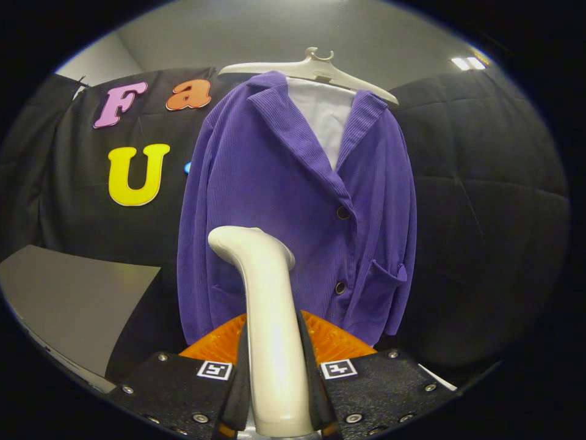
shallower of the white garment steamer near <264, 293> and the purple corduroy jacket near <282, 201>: white garment steamer
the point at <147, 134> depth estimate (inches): 25.2
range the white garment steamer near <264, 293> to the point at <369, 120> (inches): 12.4
